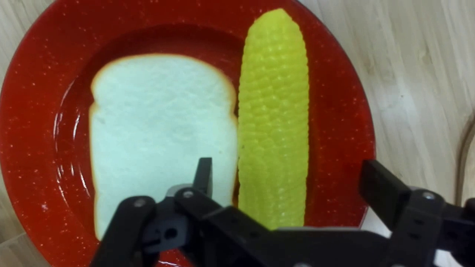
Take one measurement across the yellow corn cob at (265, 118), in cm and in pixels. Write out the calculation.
True size ≈ 3.8 cm
Opposite edges: (238, 118), (308, 119)
Size in pixels = √((308 - 238)² + (119 - 118)²) = 70 px
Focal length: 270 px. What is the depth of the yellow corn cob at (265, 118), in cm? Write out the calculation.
Distance from the camera = focal length · true size / size in pixels = 270 · 3.8 / 70 = 14.7 cm
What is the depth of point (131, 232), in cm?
9.0
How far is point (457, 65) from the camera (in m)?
0.169
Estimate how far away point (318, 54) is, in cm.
15.1
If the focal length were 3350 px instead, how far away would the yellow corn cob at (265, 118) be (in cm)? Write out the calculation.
Distance from the camera = focal length · true size / size in pixels = 3350 · 3.8 / 70 = 181.9 cm
